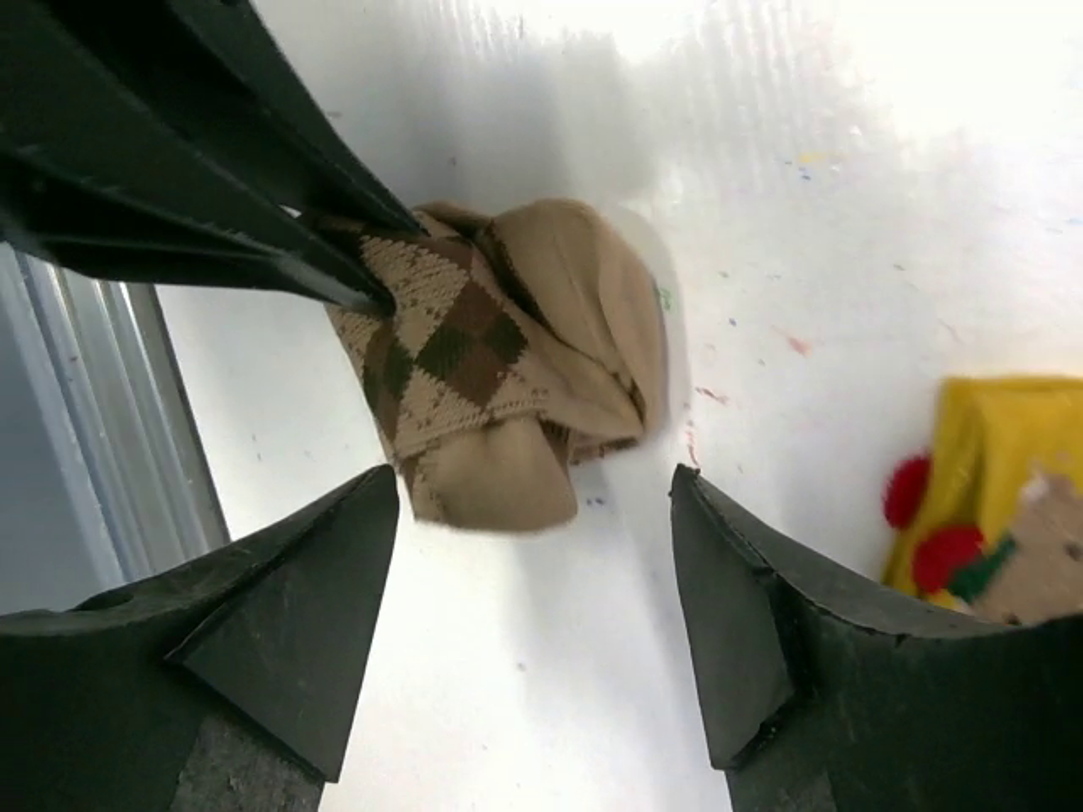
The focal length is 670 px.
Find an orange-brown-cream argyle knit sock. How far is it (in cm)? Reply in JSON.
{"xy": [513, 367], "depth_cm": 15.7}
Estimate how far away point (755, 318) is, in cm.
18.1
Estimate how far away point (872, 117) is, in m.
0.16
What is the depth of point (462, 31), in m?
0.20
